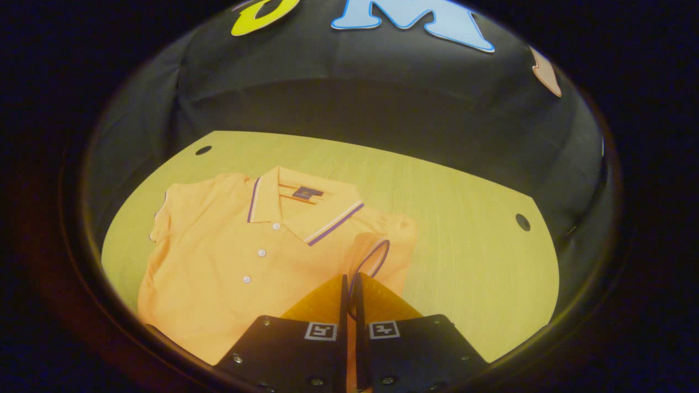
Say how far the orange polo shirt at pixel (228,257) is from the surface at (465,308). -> About 29.3 cm
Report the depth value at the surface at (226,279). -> About 14.4 cm
